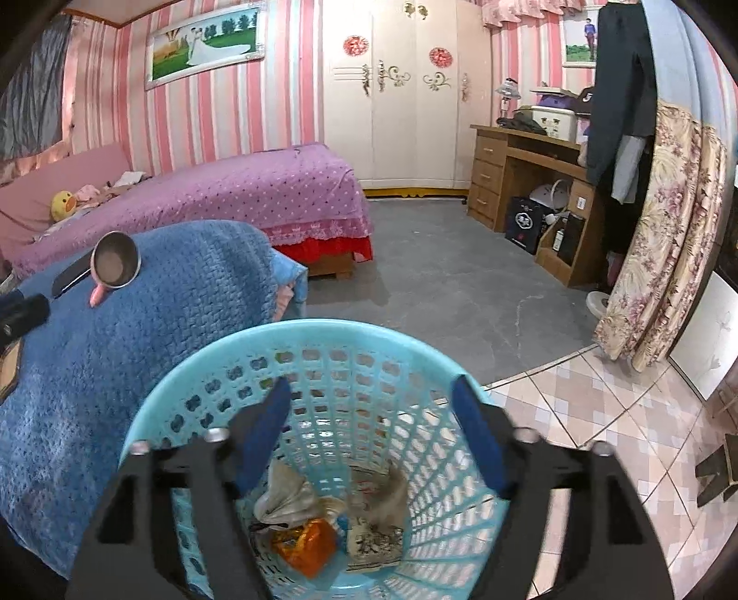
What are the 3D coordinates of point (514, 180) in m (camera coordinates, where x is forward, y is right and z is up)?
(1.584, 0.955, 0.810)

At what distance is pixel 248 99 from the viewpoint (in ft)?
6.799

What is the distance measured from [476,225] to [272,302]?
6.014 feet

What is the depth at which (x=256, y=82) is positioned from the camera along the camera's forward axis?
198.8cm

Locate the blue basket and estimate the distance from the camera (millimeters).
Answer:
(295, 337), 228 millimeters

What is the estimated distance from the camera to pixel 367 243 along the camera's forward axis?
1.076 meters

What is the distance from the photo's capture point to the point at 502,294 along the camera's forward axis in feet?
3.864

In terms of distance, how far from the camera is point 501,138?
58.20 inches

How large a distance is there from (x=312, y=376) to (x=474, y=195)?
2.110 metres

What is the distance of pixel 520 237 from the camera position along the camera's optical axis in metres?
1.594

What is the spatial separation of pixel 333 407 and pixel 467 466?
0.477ft

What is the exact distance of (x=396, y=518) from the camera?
0.230 metres

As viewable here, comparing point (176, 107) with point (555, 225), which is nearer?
point (555, 225)

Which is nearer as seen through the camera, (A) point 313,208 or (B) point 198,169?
(A) point 313,208

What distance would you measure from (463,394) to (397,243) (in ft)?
5.097

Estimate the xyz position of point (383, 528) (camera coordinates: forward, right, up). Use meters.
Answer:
(0.213, 0.013, -0.219)

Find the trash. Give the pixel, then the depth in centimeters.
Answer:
(318,522), 23.7 centimeters

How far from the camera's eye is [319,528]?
0.232 metres

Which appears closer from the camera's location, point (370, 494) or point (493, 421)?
point (493, 421)
